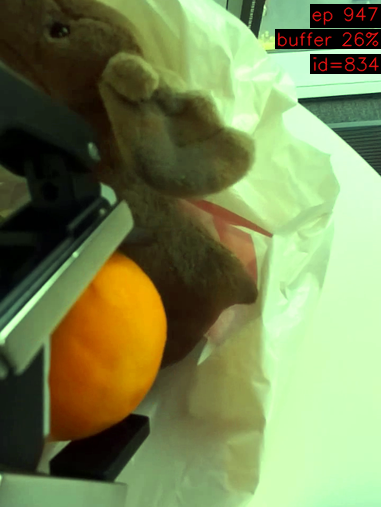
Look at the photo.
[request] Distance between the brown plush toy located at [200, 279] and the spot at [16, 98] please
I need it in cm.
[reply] 10.9 cm
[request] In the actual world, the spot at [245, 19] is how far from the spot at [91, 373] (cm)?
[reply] 114.7 cm
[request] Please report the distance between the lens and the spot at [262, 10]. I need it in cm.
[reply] 102.3 cm
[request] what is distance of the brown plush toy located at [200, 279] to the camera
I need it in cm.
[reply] 17.1 cm
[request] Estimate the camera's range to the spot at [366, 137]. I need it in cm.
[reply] 123.0 cm
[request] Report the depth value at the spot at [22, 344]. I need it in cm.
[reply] 7.3 cm
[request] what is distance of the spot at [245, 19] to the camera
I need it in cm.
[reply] 104.3 cm
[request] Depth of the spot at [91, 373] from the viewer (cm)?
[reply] 12.2 cm
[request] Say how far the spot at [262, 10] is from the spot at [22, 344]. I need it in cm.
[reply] 117.2 cm
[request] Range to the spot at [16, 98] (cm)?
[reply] 7.9 cm
